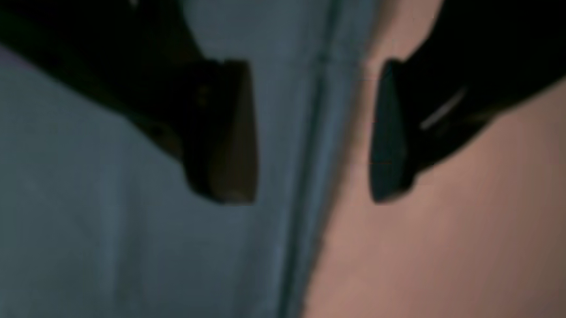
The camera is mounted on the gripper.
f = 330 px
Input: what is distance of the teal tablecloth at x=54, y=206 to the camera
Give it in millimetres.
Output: approx. 315 millimeters
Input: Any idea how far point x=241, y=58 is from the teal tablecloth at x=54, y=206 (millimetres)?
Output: approx. 207 millimeters
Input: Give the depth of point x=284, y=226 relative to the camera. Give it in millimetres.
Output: approx. 290 millimeters
